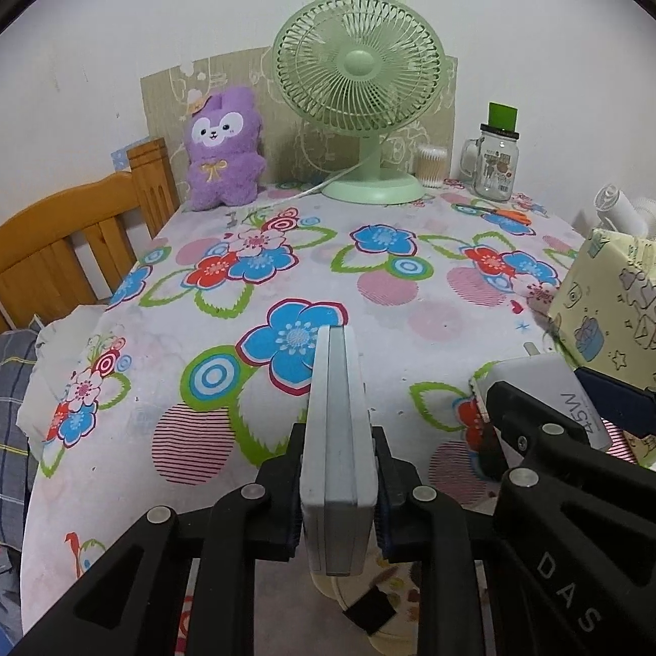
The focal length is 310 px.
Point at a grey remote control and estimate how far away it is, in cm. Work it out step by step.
Pixel: (339, 444)
Opposite edges: (303, 451), (374, 451)
Apparent size = 374 − 303 = 71 px
Actual size ≈ 1.9 cm
Distance from the camera = focal length × actual size / apparent size = 310 × 1.9 / 71 = 8.3 cm
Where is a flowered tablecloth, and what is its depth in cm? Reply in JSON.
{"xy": [382, 303], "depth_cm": 25.0}
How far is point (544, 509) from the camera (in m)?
0.044
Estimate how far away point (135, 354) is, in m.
0.220
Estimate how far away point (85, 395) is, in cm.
19.0
